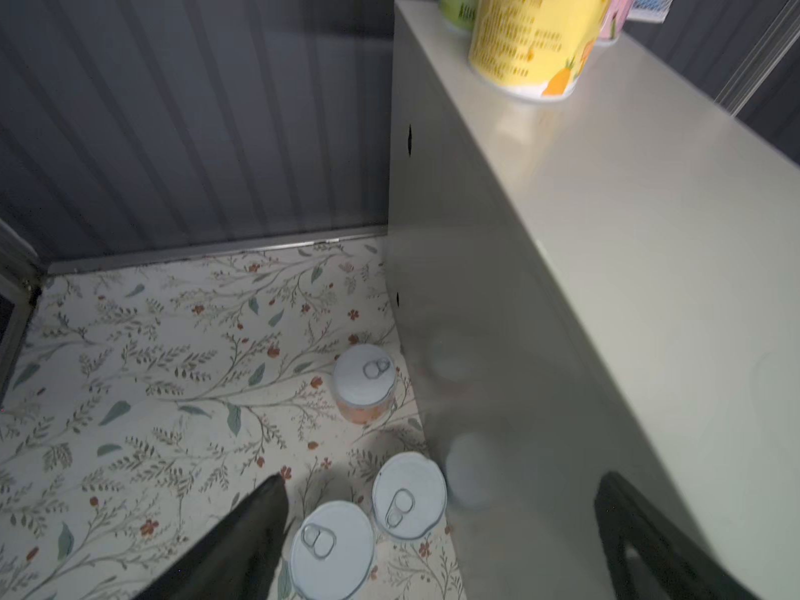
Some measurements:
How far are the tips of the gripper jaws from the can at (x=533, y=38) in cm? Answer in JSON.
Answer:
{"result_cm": 21.2}
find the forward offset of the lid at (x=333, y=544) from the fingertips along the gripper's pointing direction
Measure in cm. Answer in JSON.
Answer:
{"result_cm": 12.2}
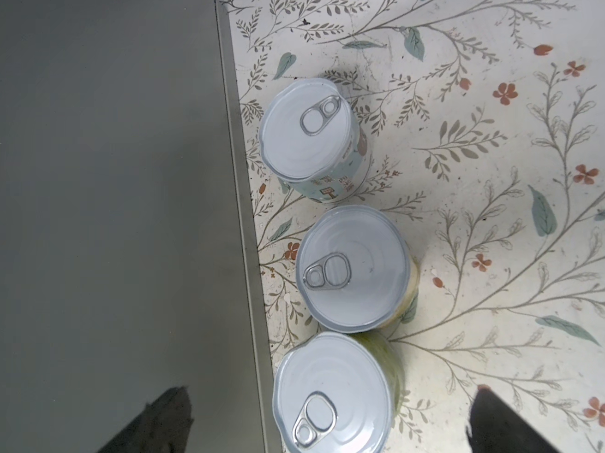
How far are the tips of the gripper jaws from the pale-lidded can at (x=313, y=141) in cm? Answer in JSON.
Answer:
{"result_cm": 17.1}
